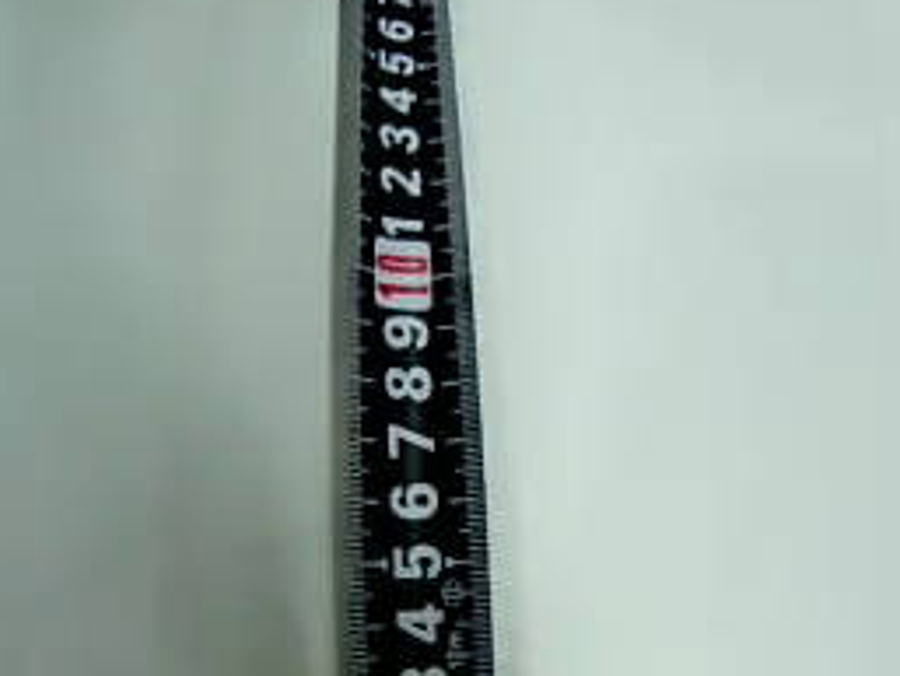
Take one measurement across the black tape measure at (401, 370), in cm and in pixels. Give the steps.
Actual size ≈ 2.2 cm
Endpoints: (346, 373), (476, 368)
Apparent size = sqrt((476 - 346)^2 + (373 - 368)^2) = 130 px
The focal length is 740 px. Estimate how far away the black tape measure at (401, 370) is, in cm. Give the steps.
Distance from the camera = focal length * actual size / apparent size = 740 * 2.2 / 130 = 12.5 cm
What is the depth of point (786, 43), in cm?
15.0
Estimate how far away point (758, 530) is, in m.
0.131
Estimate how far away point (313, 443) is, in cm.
13.3
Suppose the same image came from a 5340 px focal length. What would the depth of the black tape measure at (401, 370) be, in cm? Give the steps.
Distance from the camera = focal length * actual size / apparent size = 5340 * 2.2 / 130 = 90.4 cm
